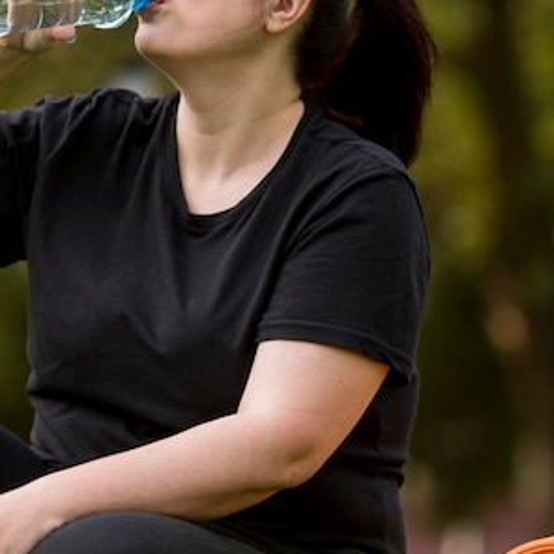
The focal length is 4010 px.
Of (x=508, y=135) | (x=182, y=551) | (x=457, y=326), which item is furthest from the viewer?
(x=457, y=326)

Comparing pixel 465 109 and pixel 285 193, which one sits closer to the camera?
pixel 285 193

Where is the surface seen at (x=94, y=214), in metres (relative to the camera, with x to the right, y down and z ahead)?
(-0.37, -0.13, 8.20)

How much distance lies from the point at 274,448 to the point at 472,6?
28266 millimetres

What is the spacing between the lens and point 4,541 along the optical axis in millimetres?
7017

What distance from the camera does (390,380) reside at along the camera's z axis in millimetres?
7718

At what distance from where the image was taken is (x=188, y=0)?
26.1 ft

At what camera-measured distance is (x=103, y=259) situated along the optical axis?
8.01 meters

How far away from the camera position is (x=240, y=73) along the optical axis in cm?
807

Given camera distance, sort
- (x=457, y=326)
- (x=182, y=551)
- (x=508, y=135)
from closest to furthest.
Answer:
1. (x=182, y=551)
2. (x=508, y=135)
3. (x=457, y=326)

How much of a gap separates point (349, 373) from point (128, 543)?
0.54 m

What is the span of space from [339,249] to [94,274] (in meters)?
0.76

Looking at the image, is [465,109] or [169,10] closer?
[169,10]

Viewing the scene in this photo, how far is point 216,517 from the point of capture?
23.9 ft

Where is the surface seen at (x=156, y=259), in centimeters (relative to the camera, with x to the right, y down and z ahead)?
(-24, -3, 788)

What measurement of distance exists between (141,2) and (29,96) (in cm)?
2386

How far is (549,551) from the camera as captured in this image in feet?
25.1

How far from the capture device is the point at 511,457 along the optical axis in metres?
47.7

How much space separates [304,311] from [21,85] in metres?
24.9

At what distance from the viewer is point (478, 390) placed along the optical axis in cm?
4668

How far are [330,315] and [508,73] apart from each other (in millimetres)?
28152

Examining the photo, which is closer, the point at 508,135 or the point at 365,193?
the point at 365,193

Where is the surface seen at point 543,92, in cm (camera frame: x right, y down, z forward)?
(259, -179, 3896)
